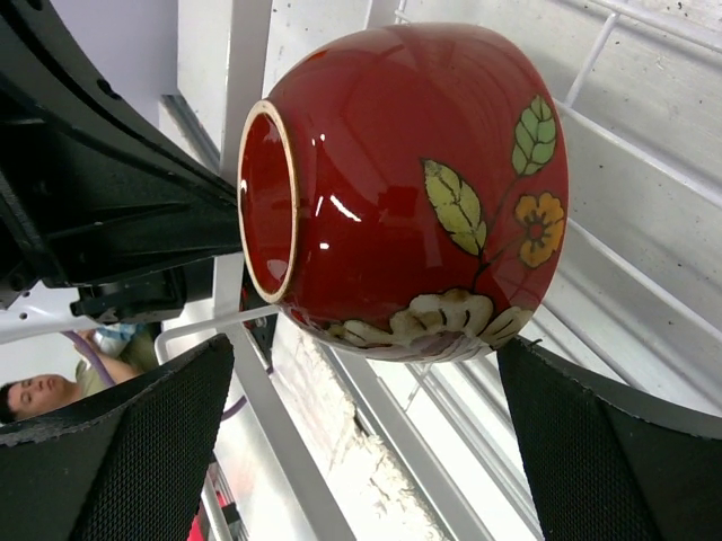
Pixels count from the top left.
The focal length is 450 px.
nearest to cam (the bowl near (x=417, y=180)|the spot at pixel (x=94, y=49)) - the bowl near (x=417, y=180)
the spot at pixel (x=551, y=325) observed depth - 192 mm
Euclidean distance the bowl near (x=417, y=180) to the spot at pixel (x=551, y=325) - 126 mm
